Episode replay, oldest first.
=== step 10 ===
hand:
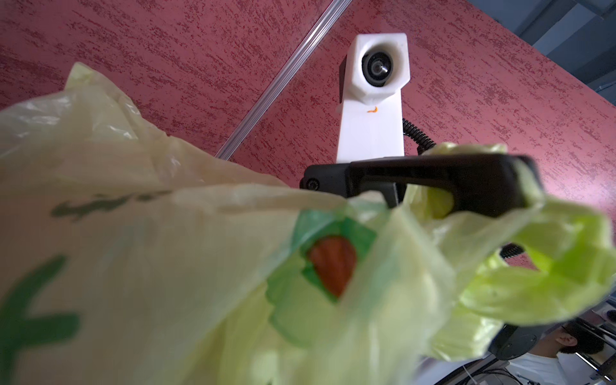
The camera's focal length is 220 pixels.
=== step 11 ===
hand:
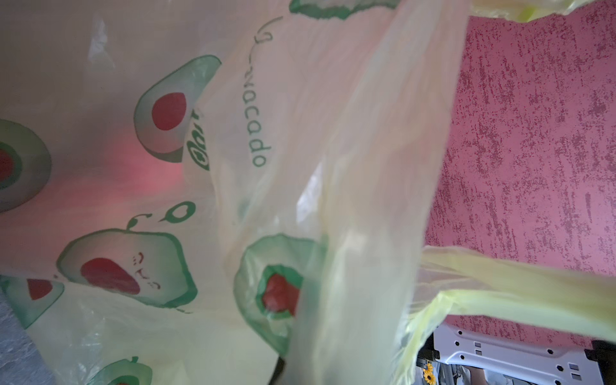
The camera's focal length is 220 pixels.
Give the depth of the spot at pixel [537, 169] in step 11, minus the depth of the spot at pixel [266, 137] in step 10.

-30.0 centimetres.

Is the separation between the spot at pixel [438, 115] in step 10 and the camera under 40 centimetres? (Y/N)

N.

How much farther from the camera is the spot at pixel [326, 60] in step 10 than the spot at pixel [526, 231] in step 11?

20.0 centimetres.

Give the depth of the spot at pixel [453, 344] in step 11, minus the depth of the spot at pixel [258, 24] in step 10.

-21.1 centimetres.

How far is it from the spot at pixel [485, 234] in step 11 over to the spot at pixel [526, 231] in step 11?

8.3 centimetres.

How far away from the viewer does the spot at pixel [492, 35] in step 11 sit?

54.5 centimetres.

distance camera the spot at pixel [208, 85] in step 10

61.0 centimetres.

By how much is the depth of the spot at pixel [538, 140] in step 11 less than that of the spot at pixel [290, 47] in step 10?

20.6 centimetres.

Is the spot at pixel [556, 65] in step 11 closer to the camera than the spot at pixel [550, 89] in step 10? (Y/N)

Y.

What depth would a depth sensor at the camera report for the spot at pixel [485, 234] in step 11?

61.0 centimetres.

